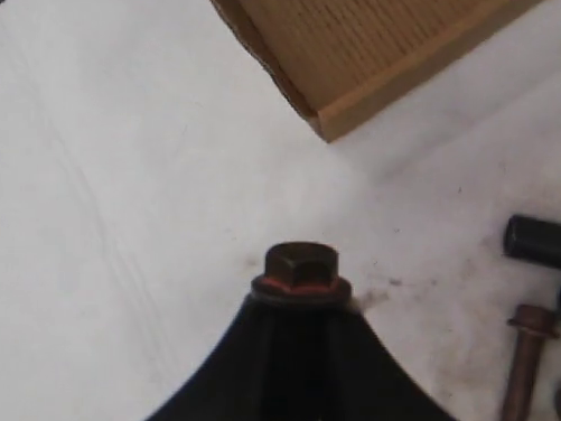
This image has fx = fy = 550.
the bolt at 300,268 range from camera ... 10.7 centimetres
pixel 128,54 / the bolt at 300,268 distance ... 21.1 centimetres
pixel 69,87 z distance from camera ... 28.3 centimetres
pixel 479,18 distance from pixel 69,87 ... 19.9 centimetres
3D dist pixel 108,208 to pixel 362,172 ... 12.4 centimetres
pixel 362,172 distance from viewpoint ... 25.1 centimetres
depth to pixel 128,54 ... 27.9 centimetres
